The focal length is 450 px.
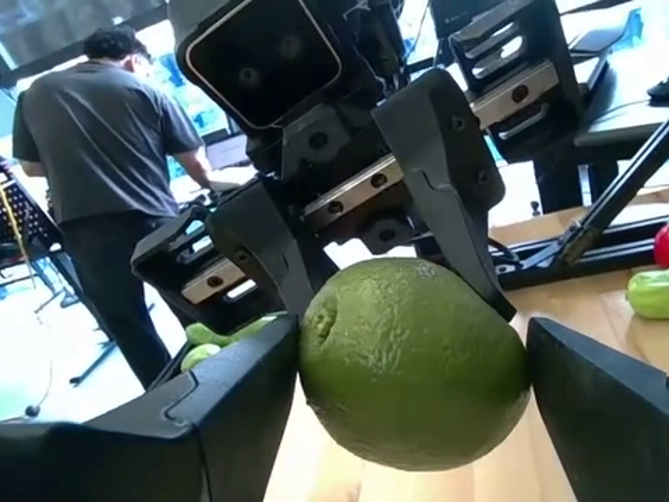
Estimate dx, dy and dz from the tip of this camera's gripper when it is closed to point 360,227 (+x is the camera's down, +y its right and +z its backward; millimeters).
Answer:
(-30, -9, -80)

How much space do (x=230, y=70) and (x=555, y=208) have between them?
77.9cm

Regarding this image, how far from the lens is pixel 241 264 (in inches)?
6.53

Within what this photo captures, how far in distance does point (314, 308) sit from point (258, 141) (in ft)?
0.343

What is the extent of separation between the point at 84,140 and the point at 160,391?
5.545 ft

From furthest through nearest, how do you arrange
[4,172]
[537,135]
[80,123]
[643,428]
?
[4,172], [80,123], [537,135], [643,428]

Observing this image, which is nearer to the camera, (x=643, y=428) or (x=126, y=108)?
(x=643, y=428)

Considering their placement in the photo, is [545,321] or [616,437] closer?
[616,437]

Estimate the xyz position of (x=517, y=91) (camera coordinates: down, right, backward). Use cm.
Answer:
(-5.7, 6.6, -15.7)

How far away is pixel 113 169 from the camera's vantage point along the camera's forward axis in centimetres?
157.8

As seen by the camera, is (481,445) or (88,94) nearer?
(481,445)

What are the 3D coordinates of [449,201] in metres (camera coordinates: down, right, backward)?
(-0.014, 0.032, -0.123)

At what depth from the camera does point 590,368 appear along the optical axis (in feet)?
0.242

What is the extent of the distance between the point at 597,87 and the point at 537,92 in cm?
90.0

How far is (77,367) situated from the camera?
2978 mm

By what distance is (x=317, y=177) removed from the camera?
17.6 cm

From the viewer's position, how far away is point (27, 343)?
3.633m

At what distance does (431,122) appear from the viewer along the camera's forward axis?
137 mm

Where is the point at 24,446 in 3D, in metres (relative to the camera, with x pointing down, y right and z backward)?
(0.015, -0.024, -0.037)

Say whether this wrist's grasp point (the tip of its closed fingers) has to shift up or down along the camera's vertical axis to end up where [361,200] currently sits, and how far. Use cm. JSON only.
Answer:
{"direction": "up", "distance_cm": 4.0}

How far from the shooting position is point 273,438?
84 millimetres

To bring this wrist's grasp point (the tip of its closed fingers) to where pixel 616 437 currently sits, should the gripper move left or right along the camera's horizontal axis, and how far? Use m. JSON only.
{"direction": "right", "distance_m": 0.024}

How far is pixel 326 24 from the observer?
0.157m

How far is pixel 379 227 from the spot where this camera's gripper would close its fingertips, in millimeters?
87

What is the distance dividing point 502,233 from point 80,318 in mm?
3816

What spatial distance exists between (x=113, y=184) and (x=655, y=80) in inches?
61.35

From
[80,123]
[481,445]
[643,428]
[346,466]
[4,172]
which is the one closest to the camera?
[643,428]
